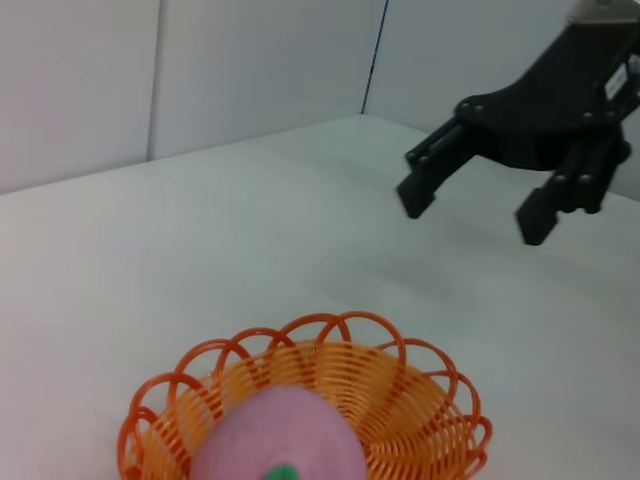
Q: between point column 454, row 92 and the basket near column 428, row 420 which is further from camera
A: Point column 454, row 92
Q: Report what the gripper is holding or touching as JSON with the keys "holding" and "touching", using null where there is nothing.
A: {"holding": null, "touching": null}
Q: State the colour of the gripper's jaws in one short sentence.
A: The gripper's jaws are black.
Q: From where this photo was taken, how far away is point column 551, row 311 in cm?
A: Approximately 49.7 cm
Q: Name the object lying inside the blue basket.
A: The basket is orange, not blue; a round pink object is in it.
